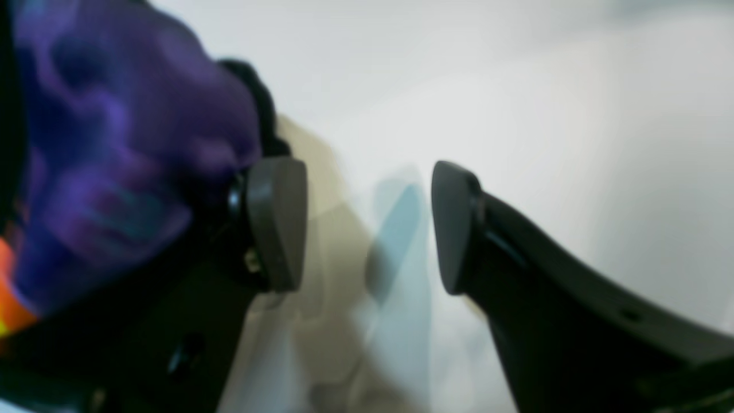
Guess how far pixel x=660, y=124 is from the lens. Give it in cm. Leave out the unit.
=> 13.5
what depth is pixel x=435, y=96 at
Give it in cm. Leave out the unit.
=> 12.2
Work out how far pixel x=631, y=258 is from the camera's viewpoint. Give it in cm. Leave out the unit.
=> 13.4
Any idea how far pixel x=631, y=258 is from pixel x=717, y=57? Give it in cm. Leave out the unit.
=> 10.1
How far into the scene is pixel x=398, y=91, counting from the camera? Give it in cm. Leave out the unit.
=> 12.0
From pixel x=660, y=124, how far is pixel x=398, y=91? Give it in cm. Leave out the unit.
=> 11.7
